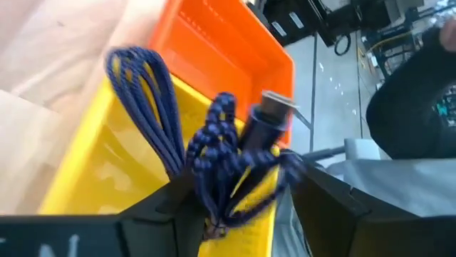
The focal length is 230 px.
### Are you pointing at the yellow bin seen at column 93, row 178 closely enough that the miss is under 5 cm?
no

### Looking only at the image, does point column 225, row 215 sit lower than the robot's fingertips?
yes

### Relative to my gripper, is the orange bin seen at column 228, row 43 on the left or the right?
left

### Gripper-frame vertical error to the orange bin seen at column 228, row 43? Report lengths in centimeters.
5.9 cm up

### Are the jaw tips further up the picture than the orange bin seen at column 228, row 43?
no

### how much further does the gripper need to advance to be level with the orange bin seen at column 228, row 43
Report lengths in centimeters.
17.2 cm

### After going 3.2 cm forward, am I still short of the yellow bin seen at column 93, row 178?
yes

